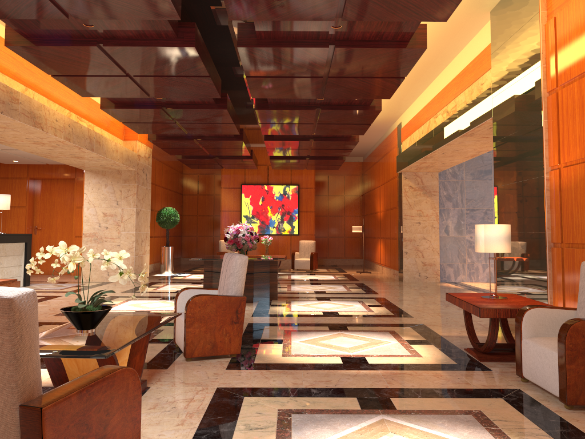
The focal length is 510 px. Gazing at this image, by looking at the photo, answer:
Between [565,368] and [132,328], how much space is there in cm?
297

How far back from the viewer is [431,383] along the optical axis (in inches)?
156

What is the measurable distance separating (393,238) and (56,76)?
929cm

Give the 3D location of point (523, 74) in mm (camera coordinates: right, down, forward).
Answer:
(2671, -1440, 5850)

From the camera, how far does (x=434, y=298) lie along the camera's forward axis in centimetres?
929

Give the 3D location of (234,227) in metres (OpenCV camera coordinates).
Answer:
(-1.04, 0.50, 9.11)

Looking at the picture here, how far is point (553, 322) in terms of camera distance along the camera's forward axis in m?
3.99

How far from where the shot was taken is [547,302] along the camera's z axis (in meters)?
5.27

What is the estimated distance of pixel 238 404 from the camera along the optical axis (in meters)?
3.45

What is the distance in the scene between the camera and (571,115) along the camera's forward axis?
4.95 meters

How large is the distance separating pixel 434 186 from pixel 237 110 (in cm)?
523

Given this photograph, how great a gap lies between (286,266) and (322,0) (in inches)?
523

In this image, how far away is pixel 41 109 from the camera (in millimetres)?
7811

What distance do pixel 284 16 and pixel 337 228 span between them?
14.9 meters

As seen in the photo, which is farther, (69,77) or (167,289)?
(167,289)

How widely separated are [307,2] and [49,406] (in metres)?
3.96

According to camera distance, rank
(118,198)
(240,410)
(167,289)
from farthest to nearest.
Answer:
(118,198), (167,289), (240,410)

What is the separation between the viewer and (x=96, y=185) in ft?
41.4

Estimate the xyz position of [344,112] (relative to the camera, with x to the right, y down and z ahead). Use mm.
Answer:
(907, -1508, 8787)

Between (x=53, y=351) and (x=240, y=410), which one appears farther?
(x=240, y=410)

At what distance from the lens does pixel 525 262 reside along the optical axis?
19.0ft

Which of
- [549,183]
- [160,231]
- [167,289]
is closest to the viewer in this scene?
[549,183]

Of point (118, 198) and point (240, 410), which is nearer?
point (240, 410)
